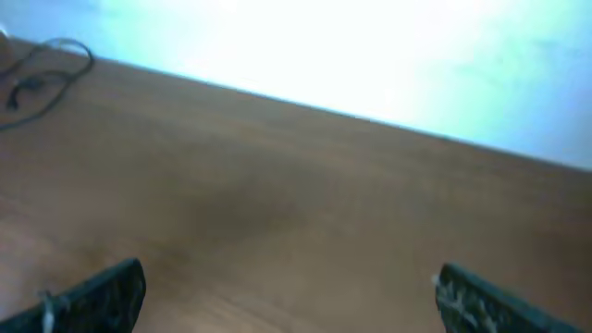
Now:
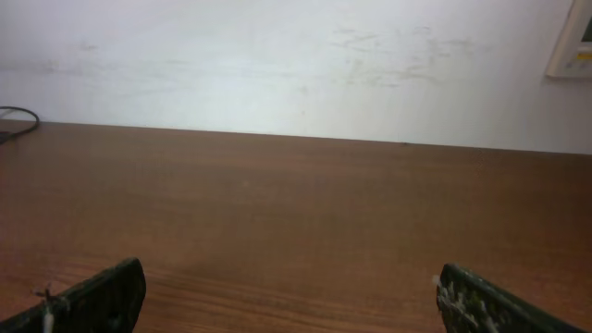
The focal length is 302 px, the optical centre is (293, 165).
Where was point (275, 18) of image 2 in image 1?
out of view
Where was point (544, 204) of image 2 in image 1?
[567, 258]
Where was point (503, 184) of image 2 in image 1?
[533, 220]
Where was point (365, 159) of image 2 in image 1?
[394, 158]
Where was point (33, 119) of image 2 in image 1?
[86, 55]
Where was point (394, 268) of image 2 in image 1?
[377, 306]
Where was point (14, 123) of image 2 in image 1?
[70, 58]
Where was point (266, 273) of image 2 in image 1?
[267, 287]
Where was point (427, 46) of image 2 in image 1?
[501, 42]
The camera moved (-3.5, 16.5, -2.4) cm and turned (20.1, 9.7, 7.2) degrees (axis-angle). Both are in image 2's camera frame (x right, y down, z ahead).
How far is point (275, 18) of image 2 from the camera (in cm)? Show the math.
Same point in image 1: out of view, so can't triangulate
Depth by eye: about 53.9 cm
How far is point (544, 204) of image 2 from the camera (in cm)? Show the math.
Same point in image 1: (567, 258)
Lens distortion: small
Corrected for the turn = (567, 258) rotated by (-20.1, -9.7, -7.2) degrees = (534, 334)
Parallax in y = 334 - 204 = 130 px
Pixels from centre = 334 - 165 = 169 px
Depth = (focal length * move down - pixels from centre * move ahead) / parallax = (302 * 16.5 - 169 * (-2.4)) / 130 = (4983 - (-405.6)) / 130 = 5388.6 / 130 = 41.5 cm
